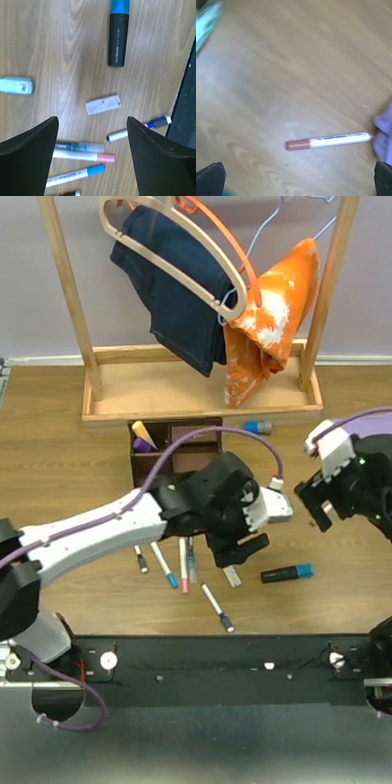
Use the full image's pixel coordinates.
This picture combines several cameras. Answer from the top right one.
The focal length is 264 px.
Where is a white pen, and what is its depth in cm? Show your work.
Location: (328, 140)
Edge pixels: (284, 146), (371, 136)
Size in the image = √((371 - 284)² + (146 - 136)²) = 88 px
Physical size ≈ 12.2 cm
Distance = focal length × physical size / size in the image = 264 × 12.2 / 88 = 36.6 cm
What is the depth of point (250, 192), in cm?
34.0
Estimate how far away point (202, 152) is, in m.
0.326
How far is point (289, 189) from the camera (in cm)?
35.2
